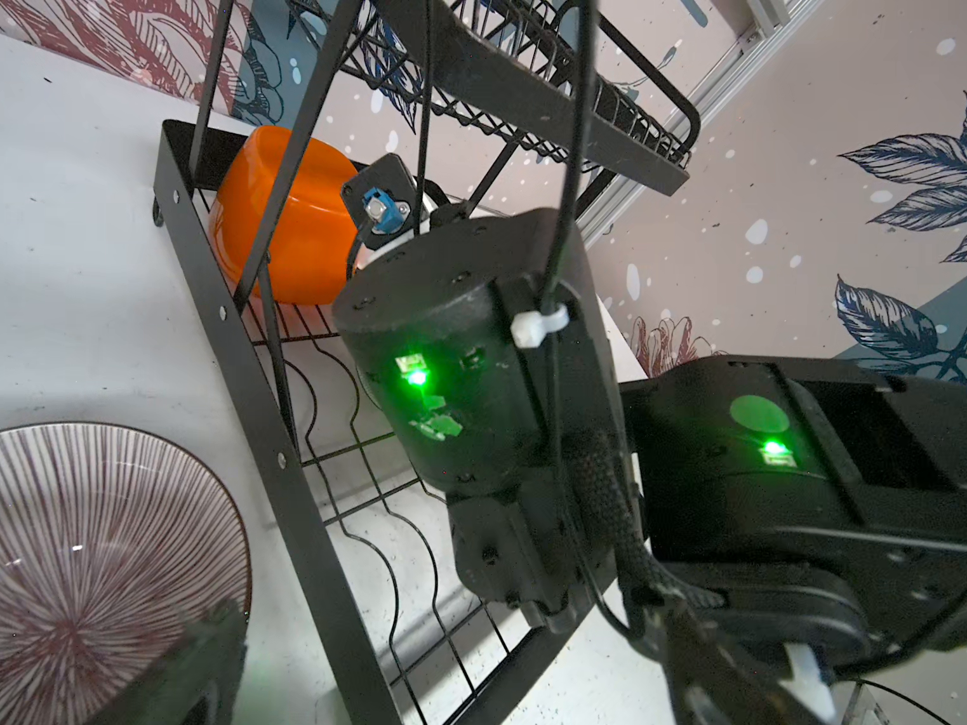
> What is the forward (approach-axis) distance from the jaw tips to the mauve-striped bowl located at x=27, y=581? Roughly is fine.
Roughly 50 mm
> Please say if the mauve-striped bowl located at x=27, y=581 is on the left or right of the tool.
Left
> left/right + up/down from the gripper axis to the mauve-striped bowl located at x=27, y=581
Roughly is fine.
155 mm to the left; 48 mm down
